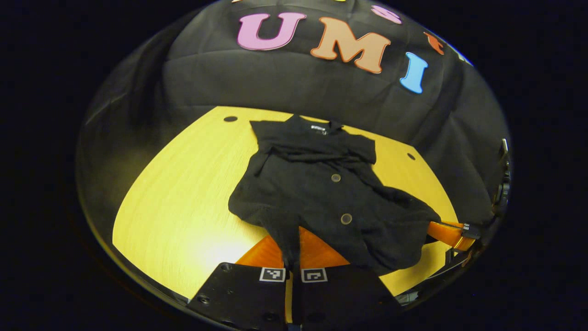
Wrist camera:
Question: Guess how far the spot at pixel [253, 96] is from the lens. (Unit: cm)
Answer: 60.7 centimeters

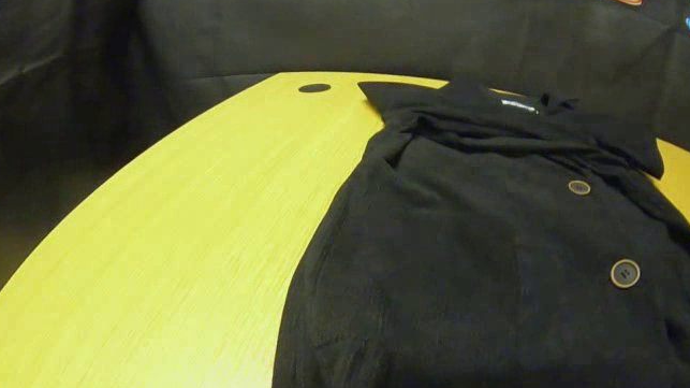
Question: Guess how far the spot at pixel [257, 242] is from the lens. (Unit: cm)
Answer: 22.9 centimeters

